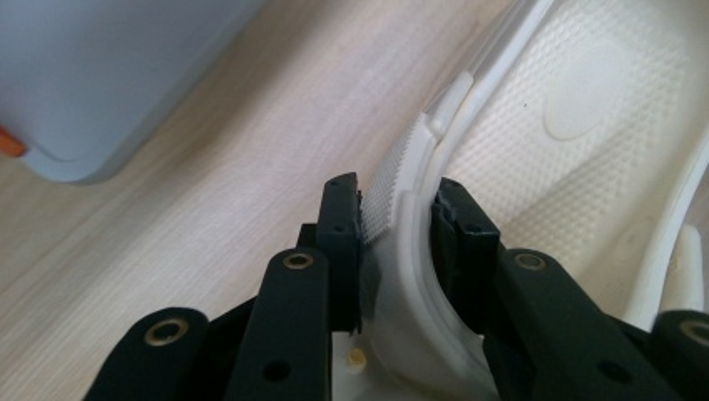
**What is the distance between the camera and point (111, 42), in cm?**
Around 18.1cm.

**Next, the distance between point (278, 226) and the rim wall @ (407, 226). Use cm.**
Around 10.8cm.

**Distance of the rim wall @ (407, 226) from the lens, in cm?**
Around 8.9cm.

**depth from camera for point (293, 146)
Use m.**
Around 0.188m.

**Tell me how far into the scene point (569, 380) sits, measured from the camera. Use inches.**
Around 1.9in.

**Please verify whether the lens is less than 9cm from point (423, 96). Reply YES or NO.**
NO.

